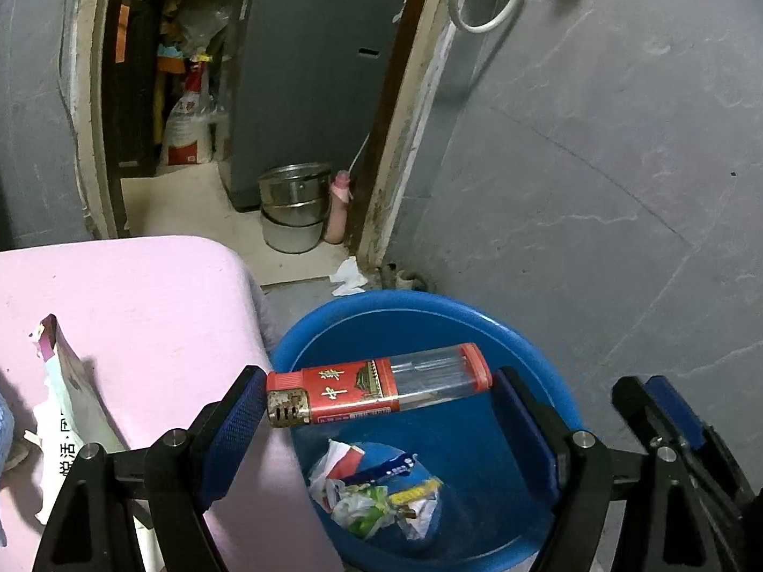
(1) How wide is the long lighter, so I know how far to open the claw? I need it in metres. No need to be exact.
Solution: Something like 0.02 m.
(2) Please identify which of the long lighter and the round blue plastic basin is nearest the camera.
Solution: The long lighter is nearer the lens.
